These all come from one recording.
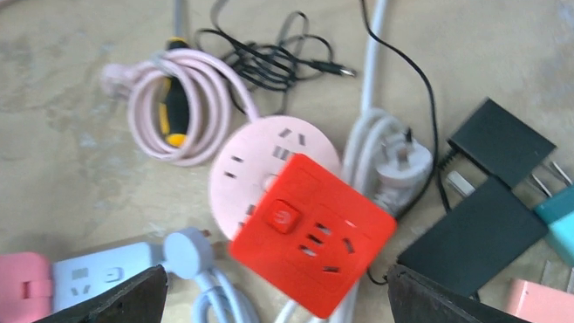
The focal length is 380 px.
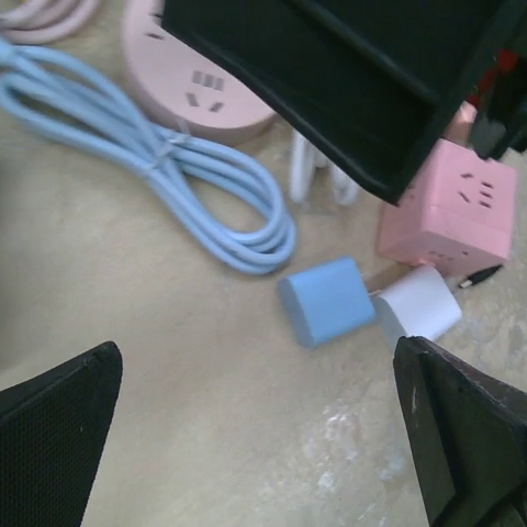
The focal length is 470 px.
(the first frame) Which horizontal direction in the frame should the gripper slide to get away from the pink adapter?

Right

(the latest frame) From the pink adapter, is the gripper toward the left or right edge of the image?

Left

